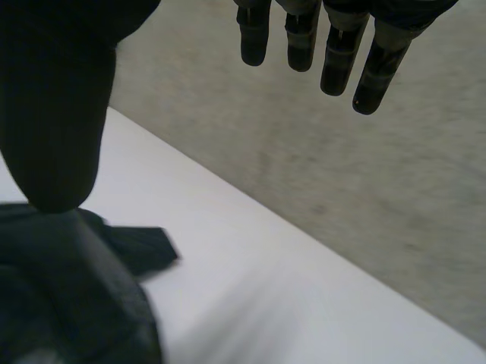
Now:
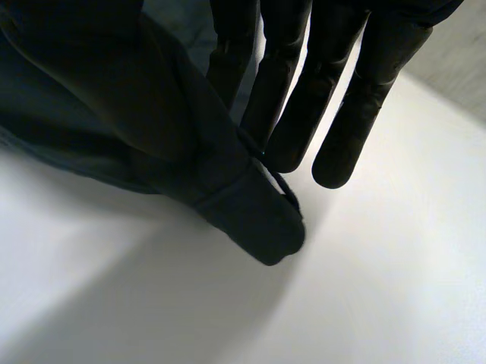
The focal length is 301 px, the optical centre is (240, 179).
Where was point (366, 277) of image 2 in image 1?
out of view
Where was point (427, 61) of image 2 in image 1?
[375, 260]
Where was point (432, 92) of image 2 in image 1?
[385, 286]
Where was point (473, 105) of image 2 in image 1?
[421, 299]
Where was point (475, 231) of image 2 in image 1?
out of view
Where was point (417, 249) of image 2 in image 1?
out of view
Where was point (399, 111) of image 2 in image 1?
[360, 333]
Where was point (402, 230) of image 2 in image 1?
out of view
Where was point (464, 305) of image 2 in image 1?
out of view
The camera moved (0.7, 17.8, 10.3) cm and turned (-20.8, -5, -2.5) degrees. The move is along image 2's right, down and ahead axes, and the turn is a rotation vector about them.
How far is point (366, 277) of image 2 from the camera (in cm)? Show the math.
Match in image 1: out of view, so can't triangulate
Depth ≈ 25.2 cm
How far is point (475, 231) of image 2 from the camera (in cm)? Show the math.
Match in image 1: out of view, so can't triangulate
Depth ≈ 32.4 cm
